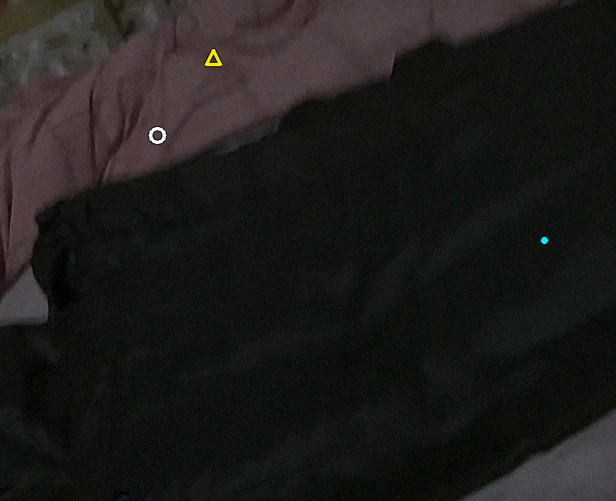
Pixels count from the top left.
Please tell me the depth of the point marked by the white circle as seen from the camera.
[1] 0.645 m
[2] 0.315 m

[1] 0.645 m

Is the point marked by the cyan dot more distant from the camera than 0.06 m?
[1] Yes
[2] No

[1] Yes

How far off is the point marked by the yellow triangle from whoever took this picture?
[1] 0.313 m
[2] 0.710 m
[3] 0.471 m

[2] 0.710 m

